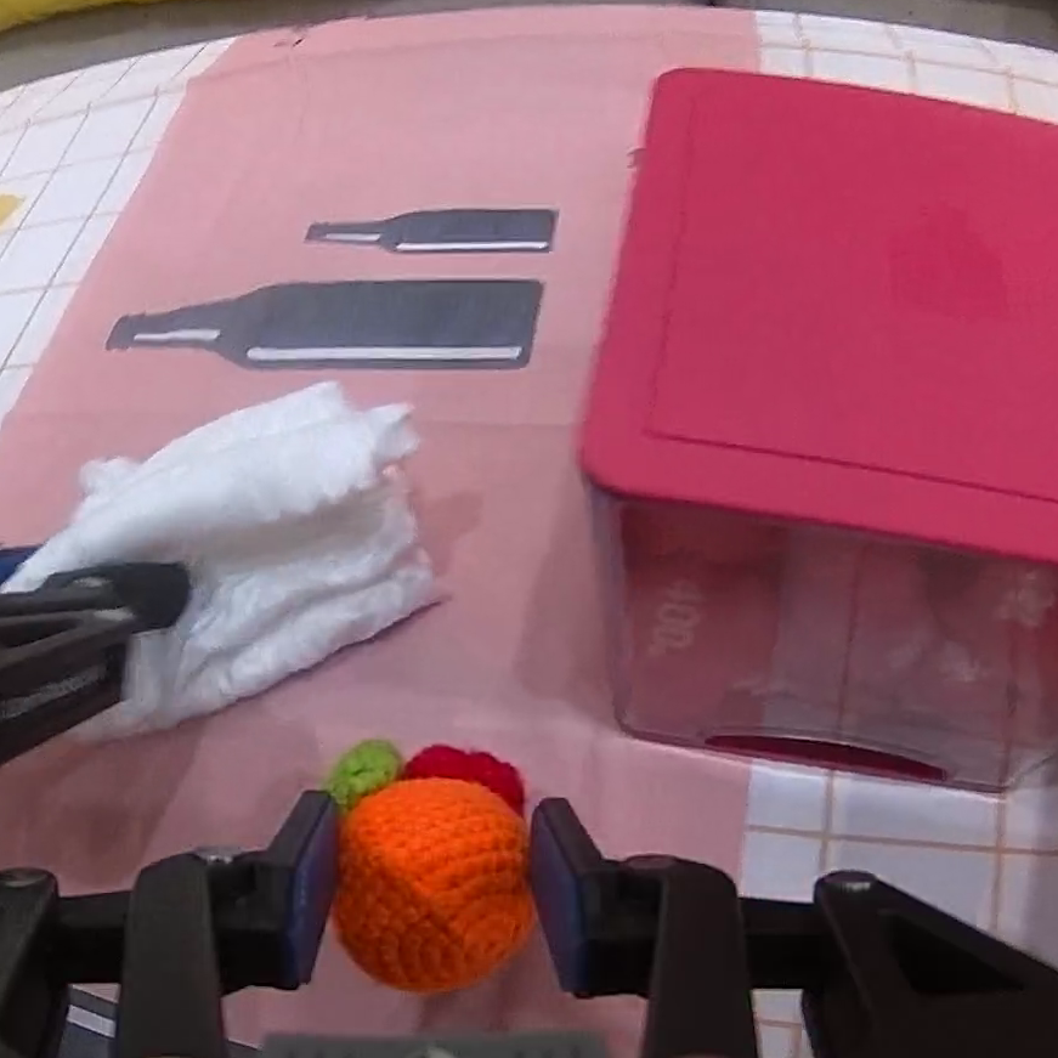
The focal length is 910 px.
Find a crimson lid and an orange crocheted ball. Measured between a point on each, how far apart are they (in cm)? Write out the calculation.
Crimson lid: pixel (893, 313), depth ≈ 13.2 cm
Orange crocheted ball: pixel (435, 900), depth ≈ 12.7 cm
Difference across the image ≈ 11.8 cm
Depth difference = 13.2 - 12.7 = 0.5 cm
Total distance = √(difference across the image² + depth difference²) = √(11.8² + 0.5²) = 11.8 cm
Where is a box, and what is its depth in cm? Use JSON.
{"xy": [914, 462], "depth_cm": 12.1}
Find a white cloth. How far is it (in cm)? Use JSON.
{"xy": [286, 505], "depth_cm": 21.5}
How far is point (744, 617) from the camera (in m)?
0.166
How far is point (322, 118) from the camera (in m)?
0.377
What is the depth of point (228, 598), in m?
0.232
